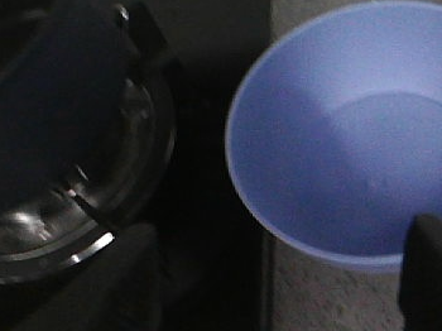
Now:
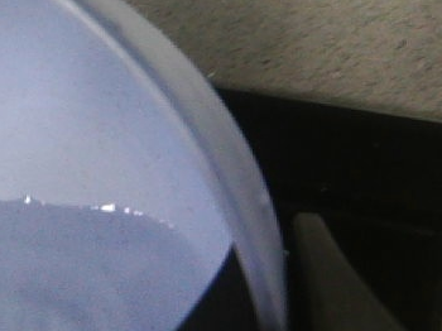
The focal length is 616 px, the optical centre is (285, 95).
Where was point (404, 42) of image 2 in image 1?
out of view
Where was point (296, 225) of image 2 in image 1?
on the gripper
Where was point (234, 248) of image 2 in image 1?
on the gripper
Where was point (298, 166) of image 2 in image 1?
[157, 10]
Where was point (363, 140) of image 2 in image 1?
out of view
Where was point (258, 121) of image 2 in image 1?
out of view
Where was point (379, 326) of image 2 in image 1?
on the gripper
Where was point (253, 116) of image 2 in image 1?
out of view
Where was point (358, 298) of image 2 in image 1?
on the gripper
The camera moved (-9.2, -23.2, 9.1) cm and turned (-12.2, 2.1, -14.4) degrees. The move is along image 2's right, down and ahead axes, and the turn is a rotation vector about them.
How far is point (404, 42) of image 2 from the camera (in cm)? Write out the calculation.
Same point in image 1: out of view, so can't triangulate
Depth by eye ≈ 39.5 cm
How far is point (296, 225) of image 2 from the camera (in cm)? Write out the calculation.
Same point in image 1: it moves with the camera, so can't triangulate
Depth by eye ≈ 11.1 cm
